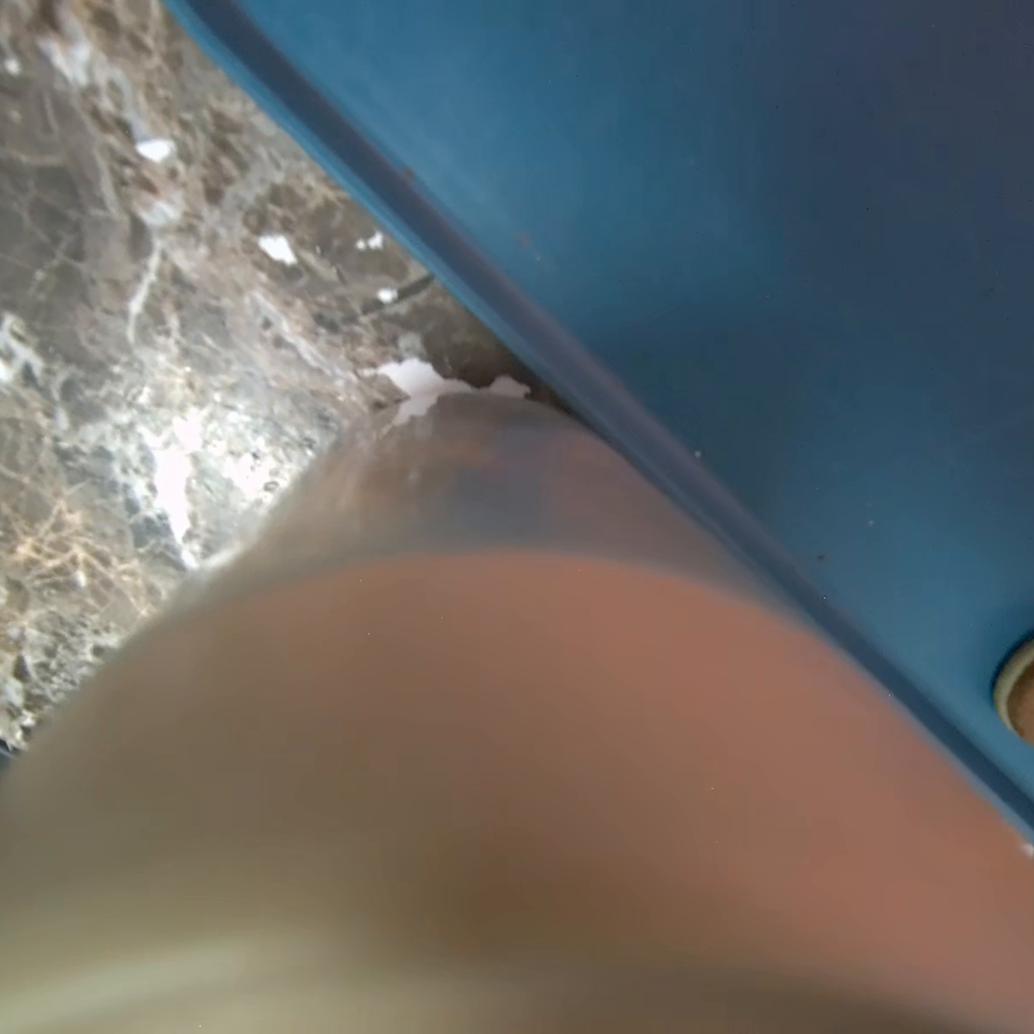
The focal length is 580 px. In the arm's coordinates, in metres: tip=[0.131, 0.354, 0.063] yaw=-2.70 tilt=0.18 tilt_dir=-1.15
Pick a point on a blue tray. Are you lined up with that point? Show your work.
Blue tray: at (896, 252)
Where the gripper would land: (474, 694)
Offset right in the image ~ 0.079 m
Offset up in the image ~ 0.092 m
Image right, in the arm's axes = (cos(yaw), sin(yaw)) = (cos(-2.70), sin(-2.70)) = (-0.904, -0.427)
Image up, in the arm's axes = (-sin(yaw), cos(yaw)) = (0.427, -0.904)
Move = offset right * image right + offset up * image up = 0.079 * (-0.904, -0.427) + 0.092 * (0.427, -0.904) = (-0.032, -0.117) m
Target = tip + move = (0.131, 0.354) + (-0.032, -0.117) = (0.099, 0.237) m
Length of the move = sqrt((-0.032)**2 + (-0.117)**2) = 0.121 m
Lined up (within 0.02 m)? 0.121 >= 0.02, so no
